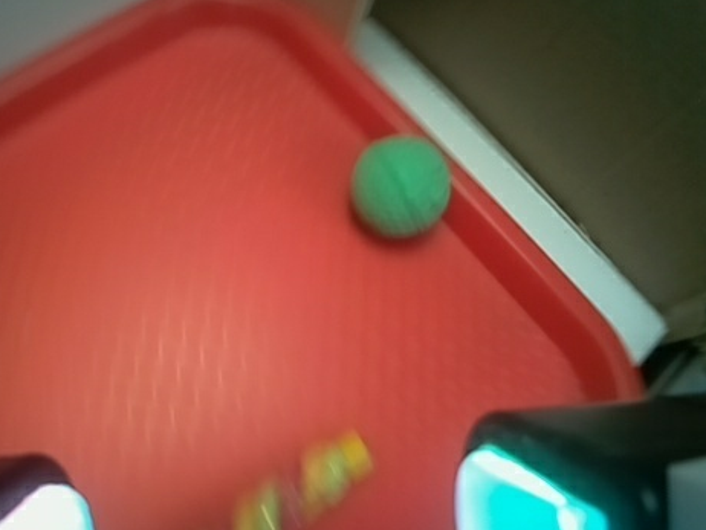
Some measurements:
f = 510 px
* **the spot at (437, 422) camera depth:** 22 cm
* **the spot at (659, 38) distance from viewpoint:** 20 cm
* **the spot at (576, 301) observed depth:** 23 cm
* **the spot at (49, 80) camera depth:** 23 cm
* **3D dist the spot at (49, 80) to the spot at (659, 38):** 26 cm
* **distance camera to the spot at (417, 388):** 22 cm
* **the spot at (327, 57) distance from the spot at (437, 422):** 19 cm
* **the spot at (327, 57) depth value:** 26 cm
